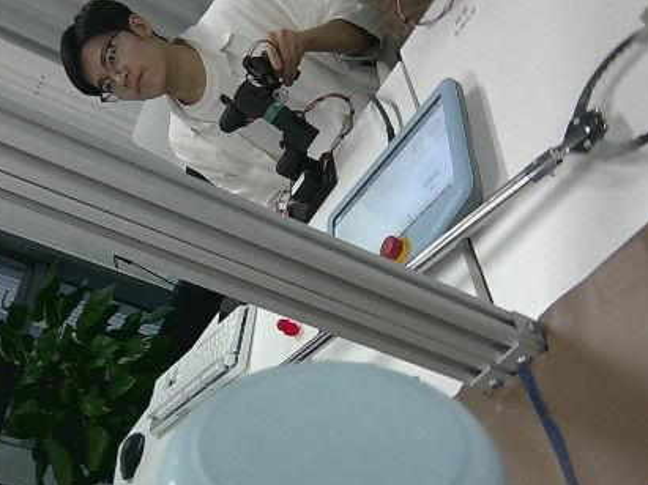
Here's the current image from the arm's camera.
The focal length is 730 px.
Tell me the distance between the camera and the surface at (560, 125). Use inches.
30.1
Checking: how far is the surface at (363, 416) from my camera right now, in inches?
4.9
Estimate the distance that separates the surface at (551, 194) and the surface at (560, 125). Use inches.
3.1
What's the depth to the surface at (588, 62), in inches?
30.0
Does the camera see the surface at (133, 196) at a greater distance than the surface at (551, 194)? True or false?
false
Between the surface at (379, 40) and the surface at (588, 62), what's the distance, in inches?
29.8
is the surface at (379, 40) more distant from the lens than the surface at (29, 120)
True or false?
true
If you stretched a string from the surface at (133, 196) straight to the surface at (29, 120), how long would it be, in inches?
2.9
